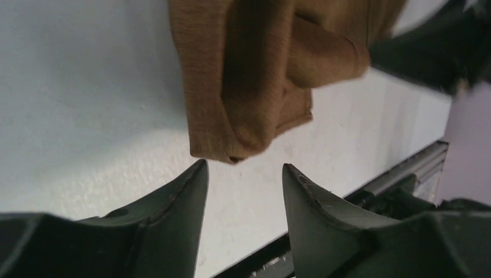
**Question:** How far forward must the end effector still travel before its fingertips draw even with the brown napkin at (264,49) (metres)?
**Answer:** ~0.060 metres

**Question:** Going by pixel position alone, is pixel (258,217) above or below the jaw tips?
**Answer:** below

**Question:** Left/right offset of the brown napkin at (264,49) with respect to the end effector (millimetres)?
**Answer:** right 13 millimetres

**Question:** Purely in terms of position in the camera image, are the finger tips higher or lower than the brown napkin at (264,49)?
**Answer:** lower

